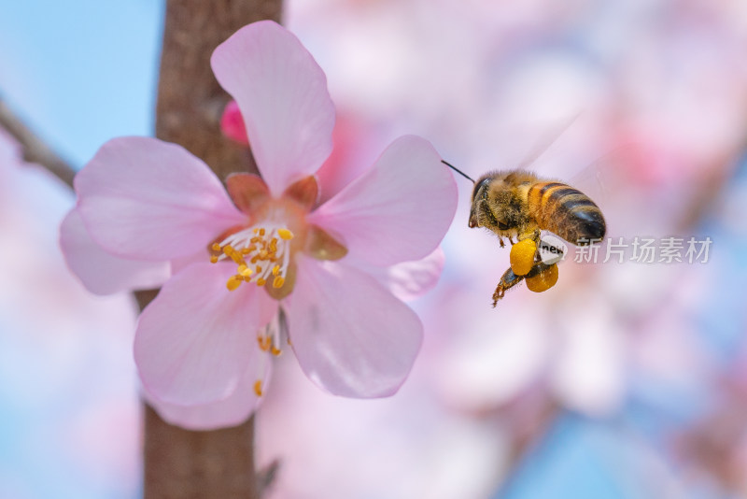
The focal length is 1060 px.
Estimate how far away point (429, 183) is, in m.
0.089
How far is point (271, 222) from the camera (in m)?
0.101
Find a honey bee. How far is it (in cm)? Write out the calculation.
Location: (528, 218)
Opposite edges: (443, 162), (599, 240)
Apparent size = sqrt((599 - 443)^2 + (240 - 162)^2) = 174 px
True size: about 1.7 cm
Distance from the camera = focal length * true size / apparent size = 1060 * 1.7 / 174 = 10.4 cm
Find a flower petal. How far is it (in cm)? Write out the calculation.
Location: (277, 101)
Opposite edges: (249, 24), (305, 176)
Apparent size = sqrt((305 - 249)^2 + (176 - 24)^2) = 162 px
True size: about 1.4 cm
Distance from the camera = focal length * true size / apparent size = 1060 * 1.4 / 162 = 9.2 cm
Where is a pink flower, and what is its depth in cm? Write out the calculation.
Location: (260, 246)
Opposite edges: (91, 288), (453, 181)
Apparent size = sqrt((453 - 91)^2 + (288 - 181)^2) = 377 px
True size: about 3.4 cm
Distance from the camera = focal length * true size / apparent size = 1060 * 3.4 / 377 = 9.6 cm
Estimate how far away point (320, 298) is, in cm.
9.9
